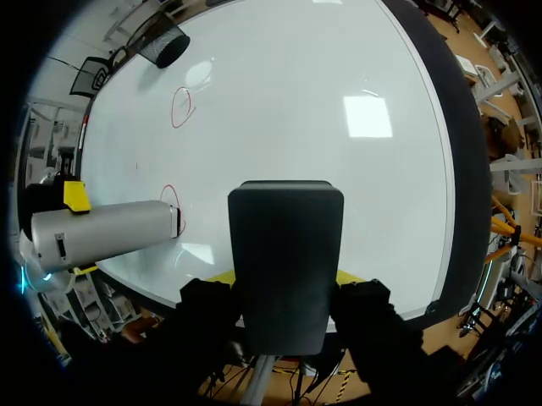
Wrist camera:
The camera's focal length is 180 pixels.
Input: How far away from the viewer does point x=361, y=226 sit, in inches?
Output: 6.6 in
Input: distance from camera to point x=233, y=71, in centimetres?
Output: 17.9 cm
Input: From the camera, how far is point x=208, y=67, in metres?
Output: 0.184 m
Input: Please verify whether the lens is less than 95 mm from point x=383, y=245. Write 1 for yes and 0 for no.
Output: 0
